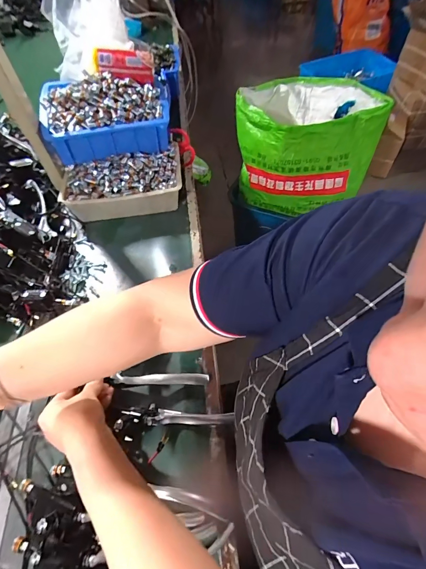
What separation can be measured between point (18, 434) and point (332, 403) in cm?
43.7

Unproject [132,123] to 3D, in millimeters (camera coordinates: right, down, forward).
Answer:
(-155, -311, 600)

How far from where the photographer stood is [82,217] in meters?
0.669

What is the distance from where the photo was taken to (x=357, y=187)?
974 mm

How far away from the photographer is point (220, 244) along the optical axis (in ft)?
5.872

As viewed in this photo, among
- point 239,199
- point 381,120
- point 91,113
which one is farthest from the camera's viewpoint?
point 239,199

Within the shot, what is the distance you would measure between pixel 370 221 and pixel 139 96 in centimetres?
56.3

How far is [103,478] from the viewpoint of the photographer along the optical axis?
0.286m

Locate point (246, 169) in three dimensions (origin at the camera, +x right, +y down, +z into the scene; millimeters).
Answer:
(108, -375, 1012)

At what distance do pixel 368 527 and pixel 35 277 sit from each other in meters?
0.605

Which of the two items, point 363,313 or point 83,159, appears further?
point 83,159

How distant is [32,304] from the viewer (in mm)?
533

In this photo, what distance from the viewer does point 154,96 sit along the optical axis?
63.6 centimetres

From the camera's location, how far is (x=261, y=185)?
0.992 metres

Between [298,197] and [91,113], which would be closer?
[91,113]

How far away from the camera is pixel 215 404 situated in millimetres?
456

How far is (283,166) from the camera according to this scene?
906mm

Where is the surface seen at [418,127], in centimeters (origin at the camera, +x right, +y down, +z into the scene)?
(131.4, -100.2, 198.8)

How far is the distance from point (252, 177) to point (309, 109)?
13.78 inches

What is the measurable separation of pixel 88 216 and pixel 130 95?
254mm

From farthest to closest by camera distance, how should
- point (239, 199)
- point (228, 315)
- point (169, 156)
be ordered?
point (239, 199)
point (169, 156)
point (228, 315)

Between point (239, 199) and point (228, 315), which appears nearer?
point (228, 315)

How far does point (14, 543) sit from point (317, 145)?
101.3 cm
